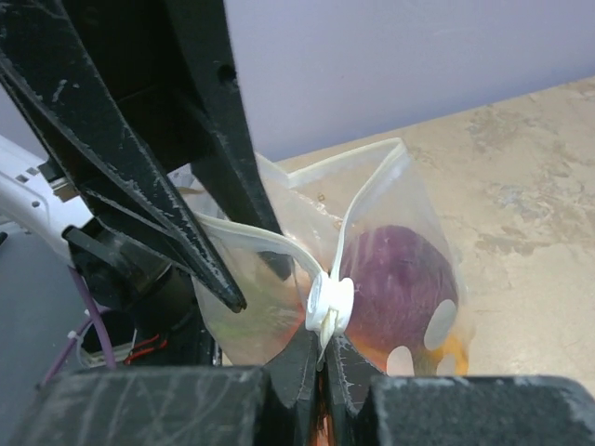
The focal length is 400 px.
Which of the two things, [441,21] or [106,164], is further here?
[441,21]

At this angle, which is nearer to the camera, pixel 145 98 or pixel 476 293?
pixel 145 98

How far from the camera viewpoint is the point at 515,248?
0.408 metres

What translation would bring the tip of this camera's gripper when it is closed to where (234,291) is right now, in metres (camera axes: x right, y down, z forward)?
(-0.031, -0.013, 0.001)

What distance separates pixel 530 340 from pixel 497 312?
37mm

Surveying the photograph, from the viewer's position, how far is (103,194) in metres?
0.155

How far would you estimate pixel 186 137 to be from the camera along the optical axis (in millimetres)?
163

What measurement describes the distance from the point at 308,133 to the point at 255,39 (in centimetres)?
16.1

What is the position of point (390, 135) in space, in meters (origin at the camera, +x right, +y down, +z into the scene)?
(0.149, -0.139, 0.632)

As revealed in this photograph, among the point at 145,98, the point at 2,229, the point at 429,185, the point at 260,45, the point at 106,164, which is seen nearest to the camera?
the point at 106,164

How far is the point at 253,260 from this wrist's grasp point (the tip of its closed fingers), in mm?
35

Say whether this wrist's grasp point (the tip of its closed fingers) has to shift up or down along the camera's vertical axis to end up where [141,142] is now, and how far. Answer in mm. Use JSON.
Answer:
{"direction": "up", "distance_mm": 63}

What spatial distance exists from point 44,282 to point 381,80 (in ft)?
1.808

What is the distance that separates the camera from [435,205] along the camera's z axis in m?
0.486

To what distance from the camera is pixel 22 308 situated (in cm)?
52.7

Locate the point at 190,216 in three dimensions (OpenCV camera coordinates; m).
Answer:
(-0.037, -0.002, 0.142)

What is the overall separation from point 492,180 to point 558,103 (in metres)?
0.215

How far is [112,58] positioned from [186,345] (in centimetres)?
33.7

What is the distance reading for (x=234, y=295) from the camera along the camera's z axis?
14.6 centimetres

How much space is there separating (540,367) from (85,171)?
34.9 centimetres

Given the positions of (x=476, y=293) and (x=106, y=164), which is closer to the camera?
(x=106, y=164)

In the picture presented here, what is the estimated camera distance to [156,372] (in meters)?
0.034

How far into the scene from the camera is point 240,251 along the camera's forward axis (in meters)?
0.147

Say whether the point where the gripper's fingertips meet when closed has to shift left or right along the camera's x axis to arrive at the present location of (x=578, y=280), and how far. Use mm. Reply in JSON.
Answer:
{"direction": "right", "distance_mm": 259}

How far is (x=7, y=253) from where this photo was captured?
628mm

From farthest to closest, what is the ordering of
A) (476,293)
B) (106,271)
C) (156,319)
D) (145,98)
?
(156,319) → (476,293) → (106,271) → (145,98)

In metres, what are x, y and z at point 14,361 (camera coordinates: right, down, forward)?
(-0.310, 0.153, 0.462)
